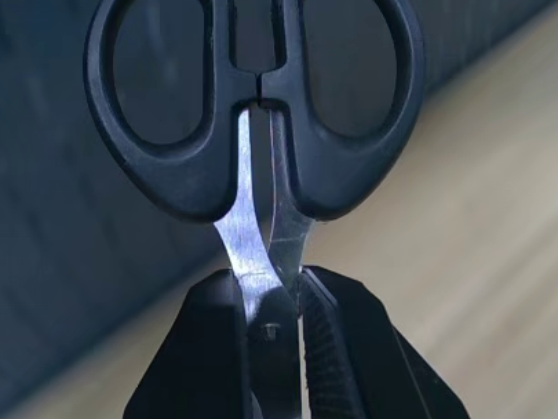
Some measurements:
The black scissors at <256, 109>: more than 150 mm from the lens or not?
No.
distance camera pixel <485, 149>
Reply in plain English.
Close to 312 mm.
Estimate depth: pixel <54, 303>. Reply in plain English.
I'd estimate 227 mm.
